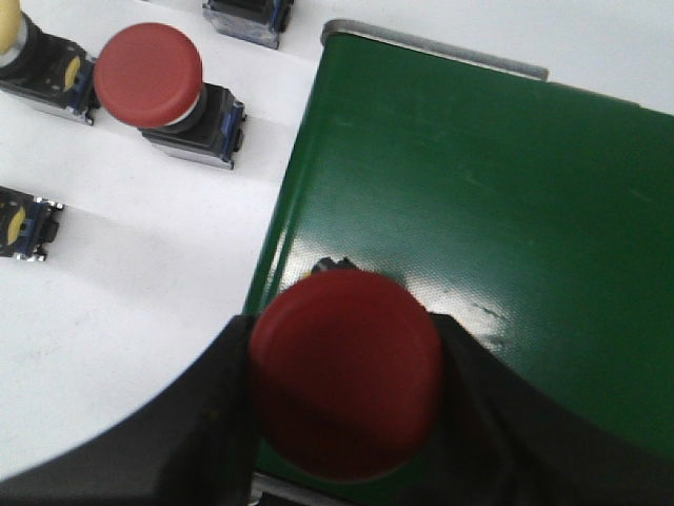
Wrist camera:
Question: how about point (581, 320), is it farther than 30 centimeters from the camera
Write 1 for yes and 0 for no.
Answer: 0

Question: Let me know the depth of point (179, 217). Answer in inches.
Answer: About 9.9 inches.

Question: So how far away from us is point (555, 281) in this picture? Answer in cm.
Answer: About 17.1 centimeters.

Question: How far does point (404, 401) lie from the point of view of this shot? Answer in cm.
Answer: About 9.8 centimeters.

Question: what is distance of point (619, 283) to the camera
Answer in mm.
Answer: About 170 millimeters.

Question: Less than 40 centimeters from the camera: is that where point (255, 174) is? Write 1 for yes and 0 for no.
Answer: 1

